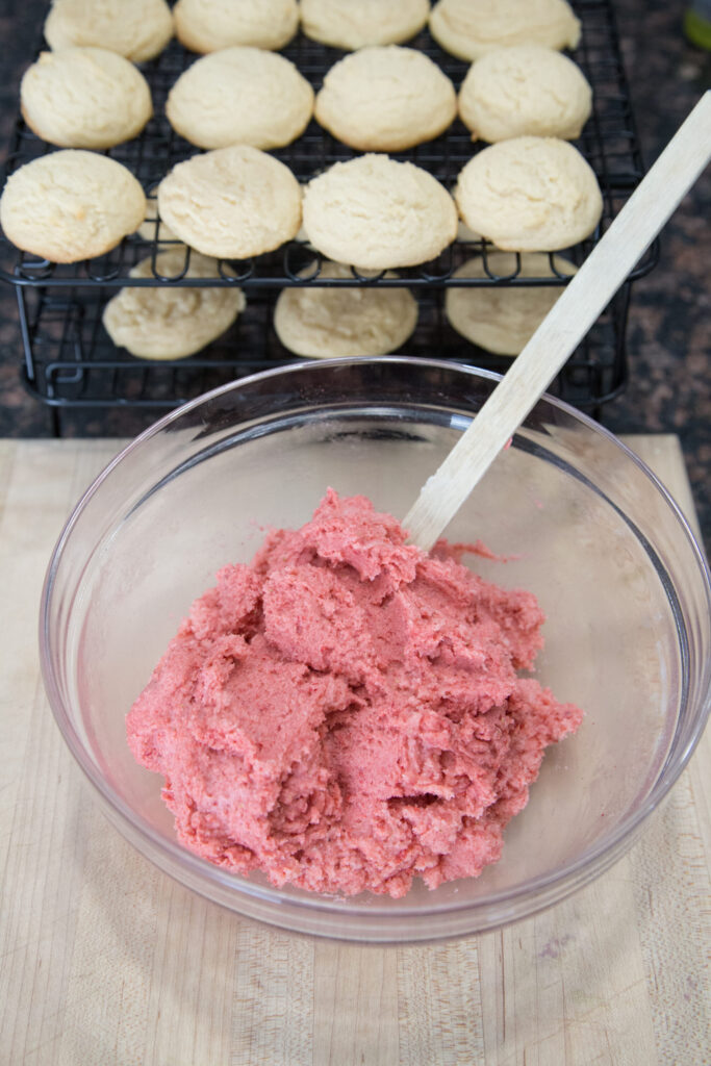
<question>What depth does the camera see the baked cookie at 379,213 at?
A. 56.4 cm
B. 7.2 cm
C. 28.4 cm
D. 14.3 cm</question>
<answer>A</answer>
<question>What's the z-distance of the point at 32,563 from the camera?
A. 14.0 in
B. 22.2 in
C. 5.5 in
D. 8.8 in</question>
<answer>B</answer>
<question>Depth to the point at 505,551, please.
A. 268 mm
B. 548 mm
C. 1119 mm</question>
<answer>B</answer>
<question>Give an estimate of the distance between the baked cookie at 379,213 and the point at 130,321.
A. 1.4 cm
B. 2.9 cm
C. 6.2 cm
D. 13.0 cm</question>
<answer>D</answer>
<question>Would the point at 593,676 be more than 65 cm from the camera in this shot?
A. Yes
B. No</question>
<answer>B</answer>
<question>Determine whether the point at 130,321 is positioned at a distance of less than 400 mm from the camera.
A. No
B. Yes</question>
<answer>A</answer>
